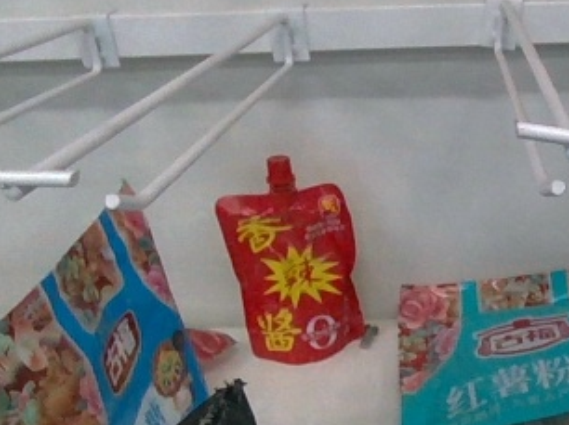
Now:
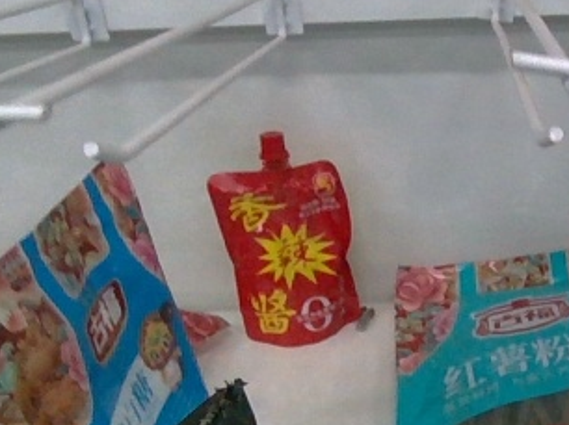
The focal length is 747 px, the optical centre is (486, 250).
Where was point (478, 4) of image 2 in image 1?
[481, 33]
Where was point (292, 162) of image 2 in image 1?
[298, 185]
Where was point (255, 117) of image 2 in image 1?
[262, 138]
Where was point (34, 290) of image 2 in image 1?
[54, 328]
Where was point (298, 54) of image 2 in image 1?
[304, 78]
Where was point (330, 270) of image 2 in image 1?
[334, 289]
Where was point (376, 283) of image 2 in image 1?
[380, 300]
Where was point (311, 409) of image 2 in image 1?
out of view
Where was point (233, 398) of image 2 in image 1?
on the gripper
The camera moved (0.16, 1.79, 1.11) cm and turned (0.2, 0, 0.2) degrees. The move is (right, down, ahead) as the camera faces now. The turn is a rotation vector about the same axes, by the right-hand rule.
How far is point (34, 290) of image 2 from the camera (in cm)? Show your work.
Match in image 1: (54, 328)
Lens distortion: small
Without the rotation = (54, 328) rotated by (-0.2, 0, -0.2) degrees = (54, 332)
Parallax in y = 332 - 290 = 42 px
Pixels from centre = 332 - 250 = 82 px
Depth = (focal length * move down - pixels from centre * move ahead) / parallax = (747 * 1.79 - 82 * 1.11) / 42 = (1337.13 - 91.02) / 42 = 1246.11 / 42 = 29.7 cm
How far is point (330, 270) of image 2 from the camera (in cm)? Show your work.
Match in image 1: (334, 289)
Lens distortion: small
Without the rotation = (334, 289) rotated by (-0.2, 0, -0.2) degrees = (334, 292)
Parallax in y = 292 - 270 = 22 px
Pixels from centre = 292 - 250 = 42 px
Depth = (focal length * move down - pixels from centre * move ahead) / parallax = (747 * 1.79 - 42 * 1.11) / 22 = (1337.13 - 46.62) / 22 = 1290.51 / 22 = 58.7 cm
